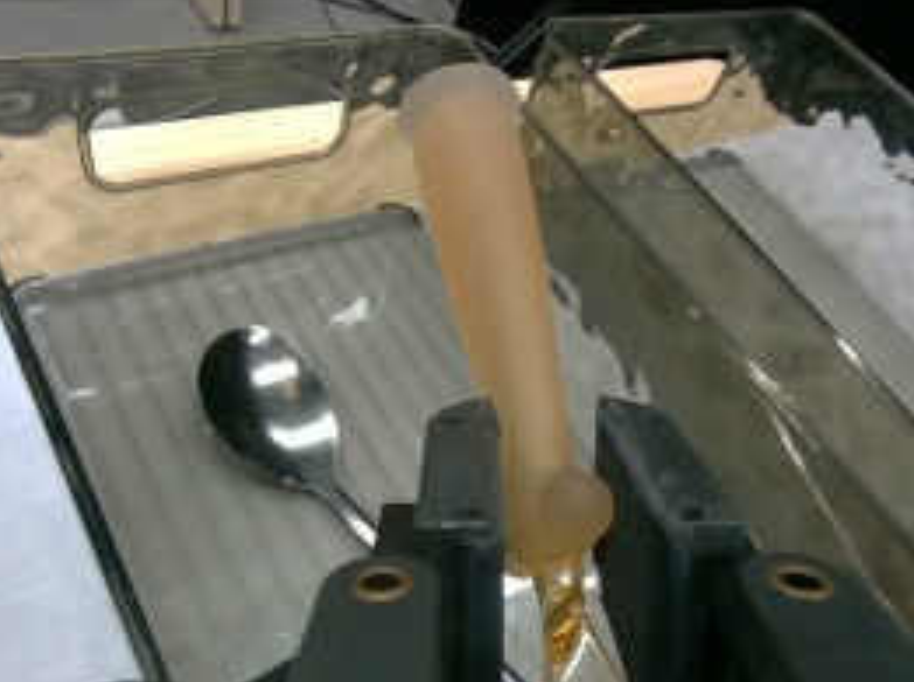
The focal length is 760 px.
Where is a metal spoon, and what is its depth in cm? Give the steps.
Location: (264, 396)
Opposite edges: (248, 464), (333, 421)
Size in the image = √((333 - 248)² + (464 - 421)²) = 95 px
Real size ≈ 2.6 cm
Distance = focal length · real size / size in the image = 760 · 2.6 / 95 = 20.8 cm
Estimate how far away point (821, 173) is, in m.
0.360
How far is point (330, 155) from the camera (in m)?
0.269
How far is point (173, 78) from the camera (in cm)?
21.4
